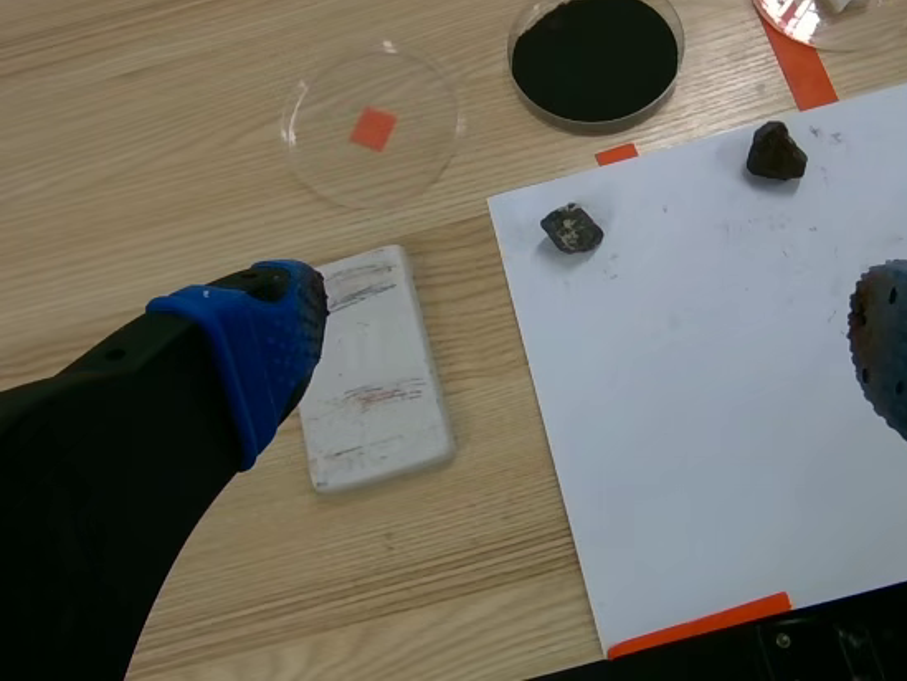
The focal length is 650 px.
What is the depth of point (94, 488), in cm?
6.6
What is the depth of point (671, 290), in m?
0.30
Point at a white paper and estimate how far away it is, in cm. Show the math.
Location: (732, 473)
Edge pixels: (787, 183), (890, 582)
Apparent size = sqrt((890 - 787)**2 + (582 - 183)**2) = 412 px
Actual size ~ 17.6 cm
Depth = focal length * actual size / apparent size = 650 * 17.6 / 412 = 27.8 cm
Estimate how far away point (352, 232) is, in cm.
32.1
